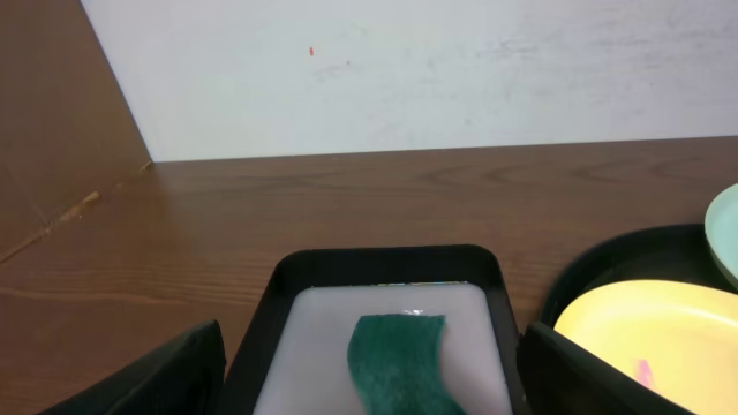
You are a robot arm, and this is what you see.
**Question:** Suppose a robot must pull the yellow plate located at column 657, row 326, not push it, so it lines up with the image centre. Which side of the yellow plate located at column 657, row 326 should the gripper hold, right or left?
[1] right [2] left
**Answer:** [2] left

**Question:** Is the right half of the image free of the part of the yellow plate located at column 657, row 326?
[1] no [2] yes
**Answer:** [1] no

